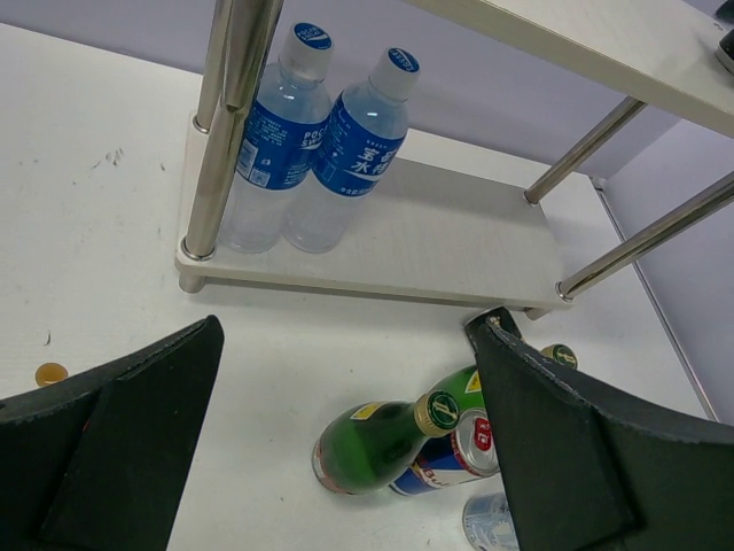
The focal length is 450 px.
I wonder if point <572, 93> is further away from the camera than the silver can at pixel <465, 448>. yes
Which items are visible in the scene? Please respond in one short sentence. The scene contains plastic bottles, green bottles, cans, a dark object and a white shelf with metal posts.
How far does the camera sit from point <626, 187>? 36.8 inches
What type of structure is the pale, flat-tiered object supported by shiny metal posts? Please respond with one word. Shelf
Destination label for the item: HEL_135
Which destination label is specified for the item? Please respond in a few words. The label is HEL_135.
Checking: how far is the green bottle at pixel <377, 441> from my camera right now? 12.9 inches
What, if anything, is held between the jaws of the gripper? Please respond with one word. Nothing
